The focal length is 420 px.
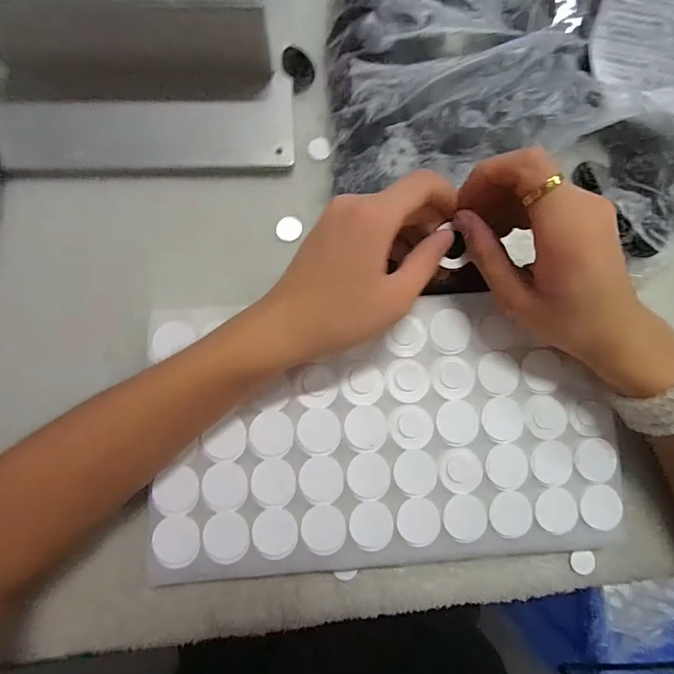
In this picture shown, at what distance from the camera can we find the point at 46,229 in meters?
0.29

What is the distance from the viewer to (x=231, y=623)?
10.33 inches

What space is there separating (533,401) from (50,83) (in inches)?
14.73

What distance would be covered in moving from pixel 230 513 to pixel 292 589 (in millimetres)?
69

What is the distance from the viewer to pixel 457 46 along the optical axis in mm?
308

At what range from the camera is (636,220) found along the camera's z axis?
29.0cm

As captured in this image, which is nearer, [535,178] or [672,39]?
[535,178]

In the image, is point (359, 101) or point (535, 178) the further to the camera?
point (359, 101)

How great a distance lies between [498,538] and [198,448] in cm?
19.3

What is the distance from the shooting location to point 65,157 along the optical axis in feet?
0.92

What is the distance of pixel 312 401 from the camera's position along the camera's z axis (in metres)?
0.26

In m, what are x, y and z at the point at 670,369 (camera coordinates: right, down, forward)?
(0.180, 0.017, 0.225)

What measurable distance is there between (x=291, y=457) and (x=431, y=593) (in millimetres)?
129

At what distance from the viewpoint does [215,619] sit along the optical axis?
0.858 feet

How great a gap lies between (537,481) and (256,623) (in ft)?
0.65

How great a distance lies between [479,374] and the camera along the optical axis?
266mm

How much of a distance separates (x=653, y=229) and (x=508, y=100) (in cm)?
13.7

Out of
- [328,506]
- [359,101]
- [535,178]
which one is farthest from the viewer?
[359,101]

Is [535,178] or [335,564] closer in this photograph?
[535,178]

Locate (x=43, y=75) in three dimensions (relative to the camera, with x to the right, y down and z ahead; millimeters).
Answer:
(-189, -169, 269)

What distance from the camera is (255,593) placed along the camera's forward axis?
0.872 ft

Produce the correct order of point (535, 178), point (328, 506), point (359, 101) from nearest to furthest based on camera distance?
point (535, 178) → point (328, 506) → point (359, 101)

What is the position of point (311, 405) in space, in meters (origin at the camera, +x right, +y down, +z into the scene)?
(-0.016, 0.043, 0.259)
